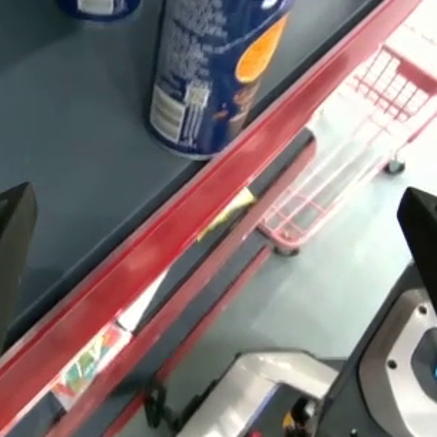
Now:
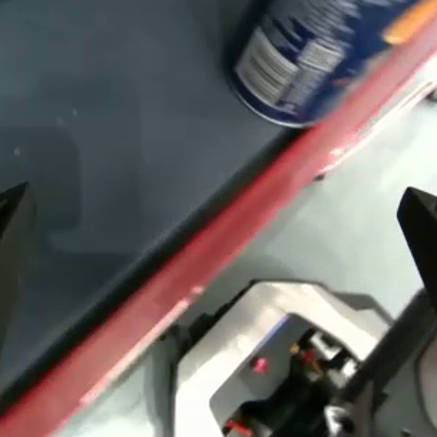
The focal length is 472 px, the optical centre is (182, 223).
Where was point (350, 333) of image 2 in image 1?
hidden
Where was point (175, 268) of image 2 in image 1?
[107, 267]
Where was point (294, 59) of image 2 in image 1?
[182, 101]
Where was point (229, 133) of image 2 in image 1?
[147, 166]
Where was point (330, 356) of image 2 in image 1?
hidden
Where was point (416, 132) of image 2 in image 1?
[380, 204]
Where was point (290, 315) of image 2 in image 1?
[279, 385]
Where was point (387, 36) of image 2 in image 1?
[238, 76]
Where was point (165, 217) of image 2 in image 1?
[97, 228]
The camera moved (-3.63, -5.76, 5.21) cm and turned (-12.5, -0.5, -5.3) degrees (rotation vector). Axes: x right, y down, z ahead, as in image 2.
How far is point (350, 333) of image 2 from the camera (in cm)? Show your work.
Same point in image 1: hidden, so can't triangulate
Depth ≈ 104.2 cm
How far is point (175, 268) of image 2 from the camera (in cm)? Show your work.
Same point in image 1: (107, 267)
Lens distortion: small
Without the rotation = (107, 267) rotated by (12.5, 0.5, 5.3) degrees = (112, 157)
Parallax in y = 157 - 268 = -111 px
Pixels from centre = 157 - 223 = -66 px
Depth = (focal length × move down - pixels from centre × move ahead) / parallax = (472 × (-5.76) - (-66) × 5.21) / (-111) = (-2718.72 - (-343.86)) / (-111) = -2374.86 / (-111) = 21.4 cm
